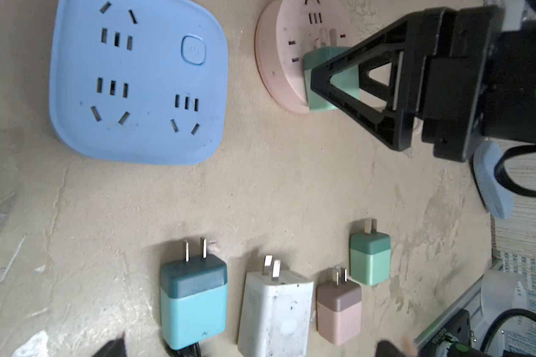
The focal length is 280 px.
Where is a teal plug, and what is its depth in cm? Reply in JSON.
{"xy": [192, 279], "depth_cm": 18.3}
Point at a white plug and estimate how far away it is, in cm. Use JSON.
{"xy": [276, 305], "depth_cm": 21.6}
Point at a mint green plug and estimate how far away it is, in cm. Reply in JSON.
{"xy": [369, 251], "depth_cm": 30.1}
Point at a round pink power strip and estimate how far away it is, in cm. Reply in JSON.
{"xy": [305, 23], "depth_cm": 24.7}
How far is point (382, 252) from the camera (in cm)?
31.0
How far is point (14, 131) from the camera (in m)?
0.146
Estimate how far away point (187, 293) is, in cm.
18.1
